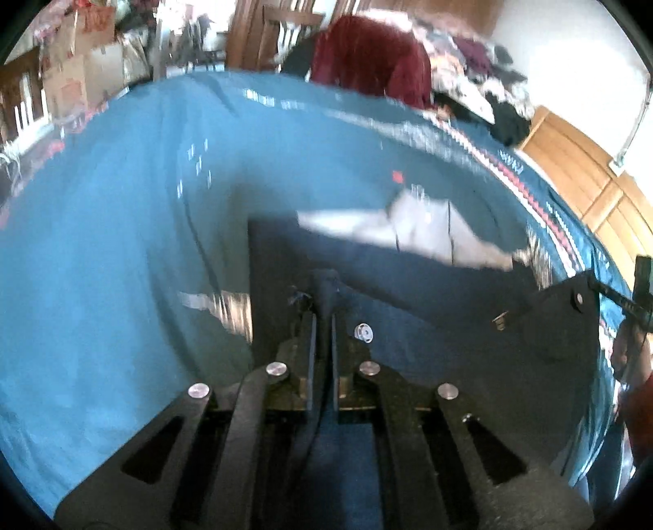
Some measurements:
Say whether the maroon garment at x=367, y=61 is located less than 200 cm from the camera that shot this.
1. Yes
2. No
1.
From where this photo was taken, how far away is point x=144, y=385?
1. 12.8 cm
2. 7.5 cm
1.
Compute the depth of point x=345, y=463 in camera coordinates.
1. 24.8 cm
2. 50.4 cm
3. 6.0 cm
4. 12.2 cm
4.
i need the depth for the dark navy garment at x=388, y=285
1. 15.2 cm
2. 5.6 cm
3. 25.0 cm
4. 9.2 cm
3.
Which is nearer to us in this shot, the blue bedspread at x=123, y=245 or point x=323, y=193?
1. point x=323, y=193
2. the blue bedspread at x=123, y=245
2.
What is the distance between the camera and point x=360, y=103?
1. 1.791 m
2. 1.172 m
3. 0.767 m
3.
